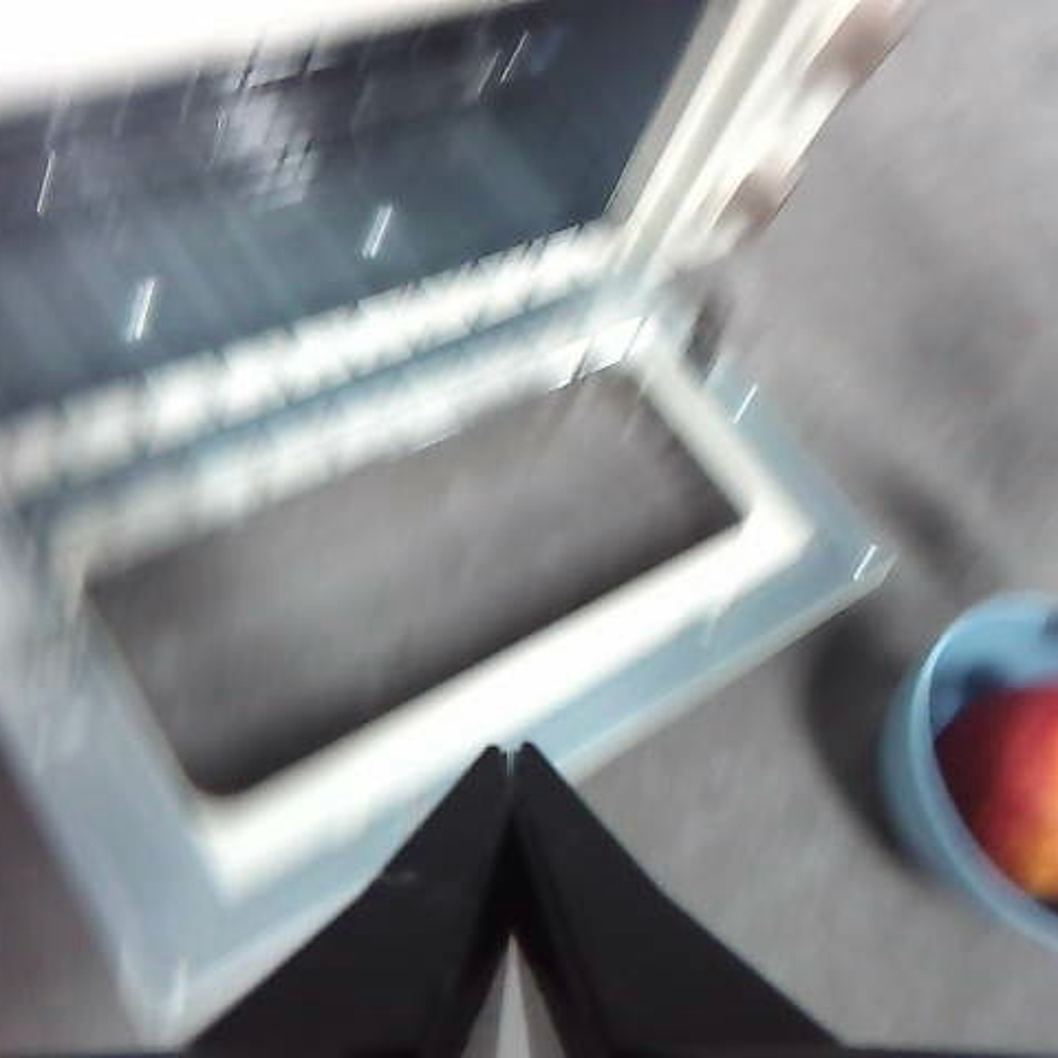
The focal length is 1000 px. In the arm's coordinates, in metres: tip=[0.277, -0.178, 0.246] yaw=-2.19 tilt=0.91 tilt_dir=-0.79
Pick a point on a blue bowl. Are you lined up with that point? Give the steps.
Blue bowl: pixel (1012, 640)
Where the gripper would land if lowered straight down: (362, 988)
Error right in the image ≈ 0.234 m
Error up in the image ≈ 0.121 m
Image right, in the arm's axes = (cos(yaw), sin(yaw)) = (cos(-2.19), sin(-2.19)) = (-0.580, -0.814)
Image up, in the arm's axes = (-sin(yaw), cos(yaw)) = (0.814, -0.580)
Move = error right * image right + error up * image up = 0.234 * (-0.580, -0.814) + 0.121 * (0.814, -0.580) = (-0.037, -0.261) m
New position = tip + move = (0.277, -0.178) + (-0.037, -0.261) = (0.240, -0.439) m
Length of the move = sqrt((-0.037)^2 + (-0.261)^2) = 0.264 m
Lined up (within 0.02 m)? 0.264 >= 0.02, so no
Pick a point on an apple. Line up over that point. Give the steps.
Apple: pixel (1056, 770)
Where the gripper would land if lowered straight down: (362, 988)
Error right in the image ≈ 0.220 m
Error up in the image ≈ 0.065 m
Image right, in the arm's axes = (cos(yaw), sin(yaw)) = (cos(-2.19), sin(-2.19)) = (-0.580, -0.814)
Image up, in the arm's axes = (-sin(yaw), cos(yaw)) = (0.814, -0.580)
Move = error right * image right + error up * image up = 0.220 * (-0.580, -0.814) + 0.065 * (0.814, -0.580) = (-0.075, -0.217) m
New position = tip + move = (0.277, -0.178) + (-0.075, -0.217) = (0.202, -0.395) m
Length of the move = sqrt((-0.075)^2 + (-0.217)^2) = 0.230 m
Lined up to begin with (within 0.02 m)? 0.230 >= 0.02, so no
